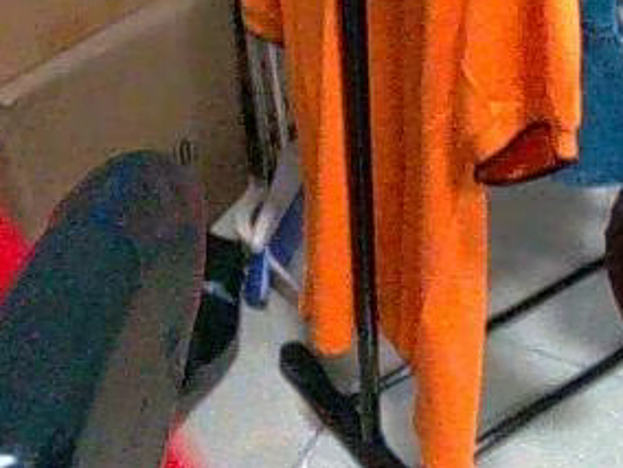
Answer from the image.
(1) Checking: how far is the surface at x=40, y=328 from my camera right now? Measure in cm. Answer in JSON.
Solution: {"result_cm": 6.7}
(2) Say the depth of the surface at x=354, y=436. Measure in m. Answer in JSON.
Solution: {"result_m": 1.004}
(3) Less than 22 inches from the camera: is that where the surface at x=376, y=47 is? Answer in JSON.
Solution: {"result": false}
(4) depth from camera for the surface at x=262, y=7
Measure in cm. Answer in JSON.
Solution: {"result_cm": 85.1}
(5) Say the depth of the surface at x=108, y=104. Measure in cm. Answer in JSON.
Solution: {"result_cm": 105.0}
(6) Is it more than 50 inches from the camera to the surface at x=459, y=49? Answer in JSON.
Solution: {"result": false}
